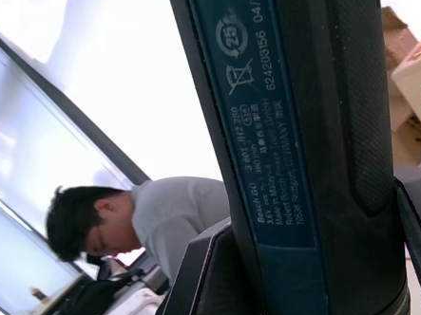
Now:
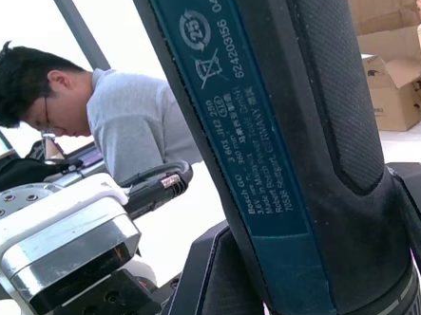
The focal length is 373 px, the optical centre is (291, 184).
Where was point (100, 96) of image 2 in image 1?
[141, 209]
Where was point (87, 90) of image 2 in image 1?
[130, 208]
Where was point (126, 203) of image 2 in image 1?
out of view
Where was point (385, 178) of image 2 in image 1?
on the gripper
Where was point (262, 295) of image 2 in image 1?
on the gripper
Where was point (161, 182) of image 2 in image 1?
out of view
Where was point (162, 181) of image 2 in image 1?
out of view
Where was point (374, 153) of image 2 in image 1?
on the gripper
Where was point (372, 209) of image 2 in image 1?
on the gripper
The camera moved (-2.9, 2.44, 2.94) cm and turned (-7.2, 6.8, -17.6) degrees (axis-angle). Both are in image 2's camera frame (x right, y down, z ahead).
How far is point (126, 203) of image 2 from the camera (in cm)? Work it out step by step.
In image 1: out of view, so can't triangulate
Estimated depth ≈ 13.1 cm
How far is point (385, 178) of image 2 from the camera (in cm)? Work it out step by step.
In image 1: it moves with the camera, so can't triangulate
Estimated depth ≈ 7.0 cm
